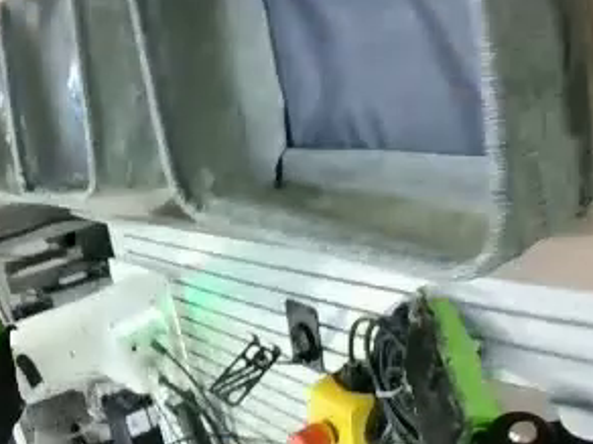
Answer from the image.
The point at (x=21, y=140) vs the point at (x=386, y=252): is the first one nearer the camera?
No.
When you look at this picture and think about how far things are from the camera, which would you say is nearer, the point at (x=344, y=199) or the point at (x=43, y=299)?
The point at (x=344, y=199).
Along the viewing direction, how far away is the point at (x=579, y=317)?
52.5 centimetres.
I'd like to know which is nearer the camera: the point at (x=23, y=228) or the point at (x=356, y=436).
The point at (x=356, y=436).
